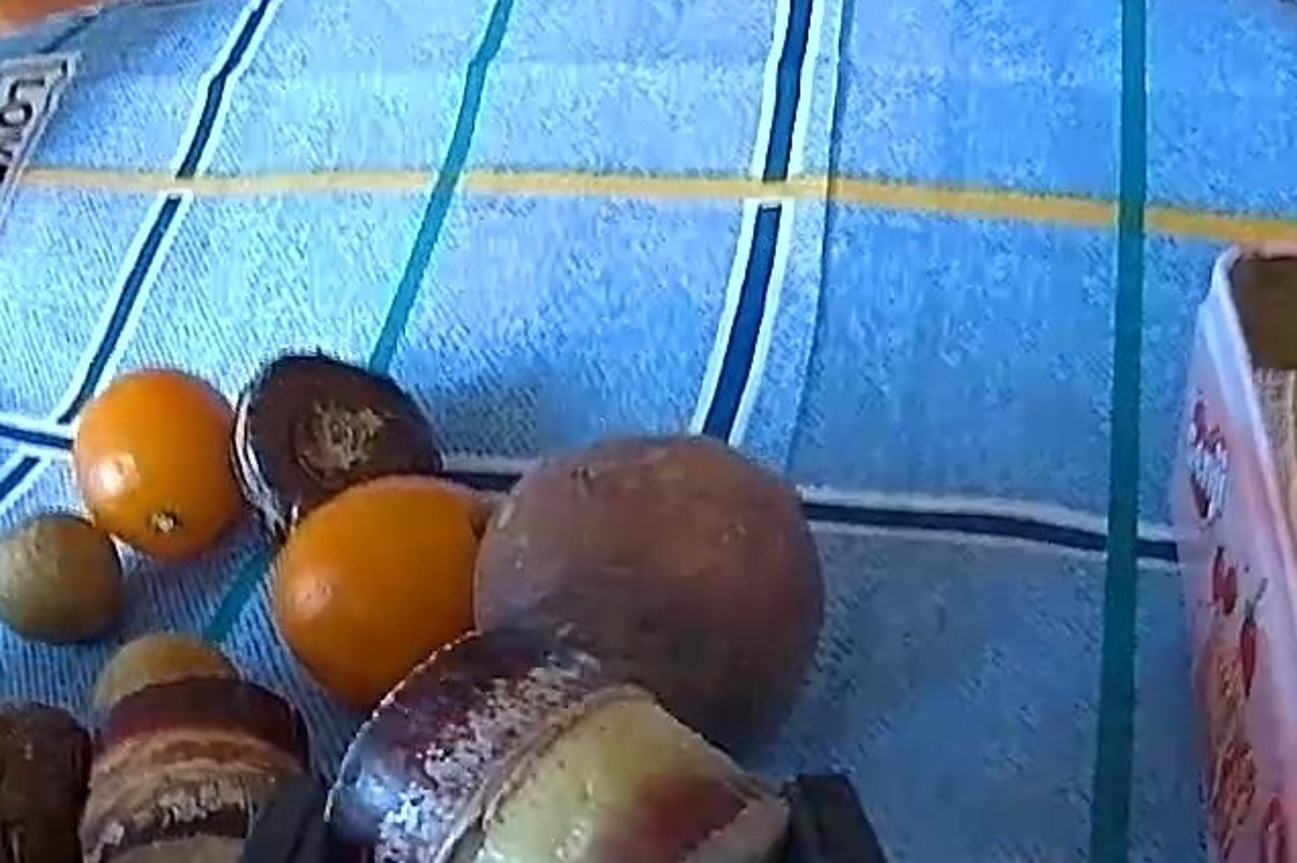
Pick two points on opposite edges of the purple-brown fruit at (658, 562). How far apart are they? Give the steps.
Real size ~ 4.7 cm
Edges: (514, 491), (817, 641)
Apparent size = sqrt((817 - 514)**2 + (641 - 491)**2) = 338 px
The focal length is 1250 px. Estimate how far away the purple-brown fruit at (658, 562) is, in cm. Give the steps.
Depth = focal length * real size / apparent size = 1250 * 4.7 / 338 = 17.4 cm
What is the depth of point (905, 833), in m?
0.17
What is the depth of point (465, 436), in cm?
25.1
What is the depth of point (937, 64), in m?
0.26
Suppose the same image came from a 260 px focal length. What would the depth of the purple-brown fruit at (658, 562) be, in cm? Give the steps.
Depth = focal length * real size / apparent size = 260 * 4.7 / 338 = 3.6 cm
